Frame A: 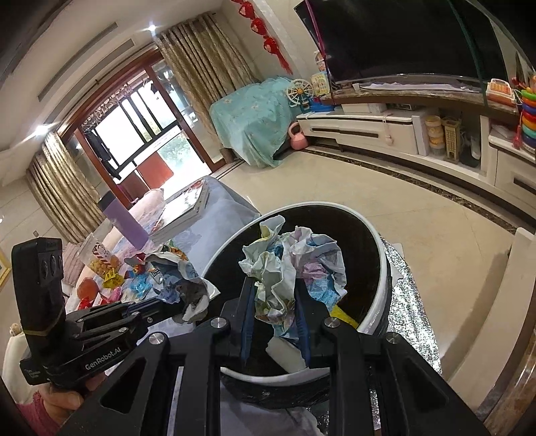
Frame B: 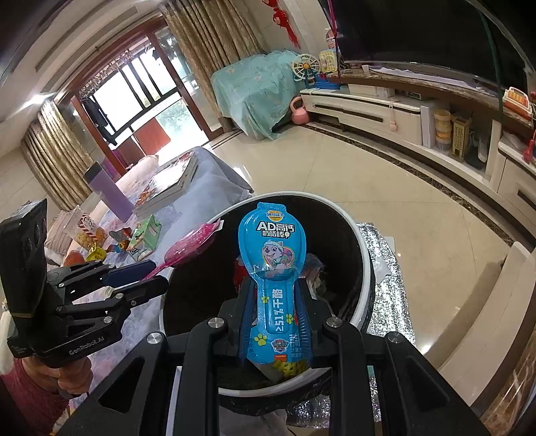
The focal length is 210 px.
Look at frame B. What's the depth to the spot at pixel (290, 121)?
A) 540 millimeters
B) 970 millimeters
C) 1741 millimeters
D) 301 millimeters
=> C)
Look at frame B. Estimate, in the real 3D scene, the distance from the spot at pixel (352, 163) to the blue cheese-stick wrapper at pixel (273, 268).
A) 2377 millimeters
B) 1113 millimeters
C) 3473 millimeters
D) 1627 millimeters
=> B)
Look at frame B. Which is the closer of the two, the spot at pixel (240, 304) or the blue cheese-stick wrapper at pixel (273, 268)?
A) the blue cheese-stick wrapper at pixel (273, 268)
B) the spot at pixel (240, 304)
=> B)
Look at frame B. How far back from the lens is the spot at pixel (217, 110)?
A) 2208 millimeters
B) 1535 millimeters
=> A)
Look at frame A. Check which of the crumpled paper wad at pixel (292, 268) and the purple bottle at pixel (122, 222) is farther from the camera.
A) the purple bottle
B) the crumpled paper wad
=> A)
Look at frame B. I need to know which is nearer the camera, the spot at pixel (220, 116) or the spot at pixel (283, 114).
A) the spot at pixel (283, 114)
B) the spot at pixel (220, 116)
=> A)
